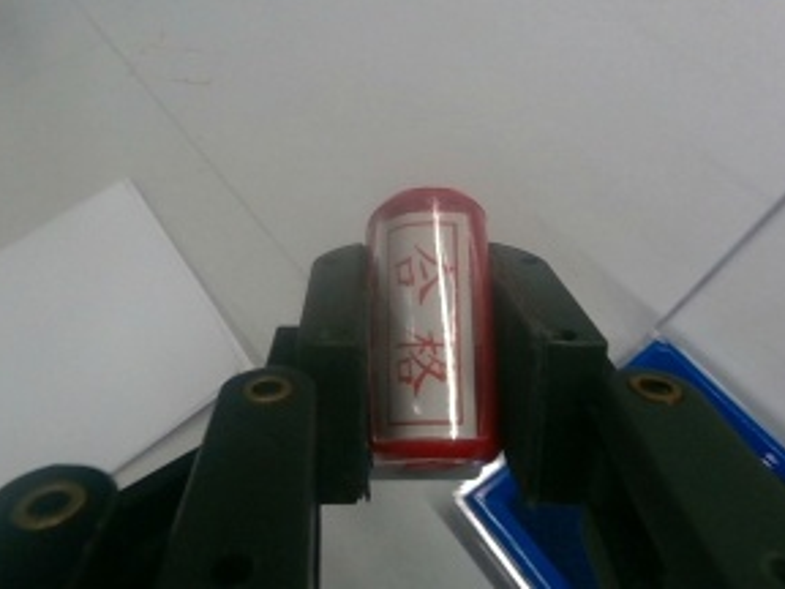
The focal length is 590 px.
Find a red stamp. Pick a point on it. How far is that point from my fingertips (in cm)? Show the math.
Where the fingertips would meet: at (418, 306), depth ≈ 11.2 cm
Red stamp: at (432, 331), depth ≈ 9.1 cm
Forward = object depth - fingertip depth = 9.1 - 11.2 = -2.1 cm
Right of the fingertips ≈ 0.0 cm
Down from the fingertips ≈ 0.2 cm
Total distance = sqrt(forward^2 + right^2 + down^2) = sqrt((-2.1)^2 + 0.0^2 + 0.2^2) = 2.1 cm
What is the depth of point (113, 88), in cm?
28.4
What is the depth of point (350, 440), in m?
0.078
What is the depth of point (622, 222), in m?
0.232
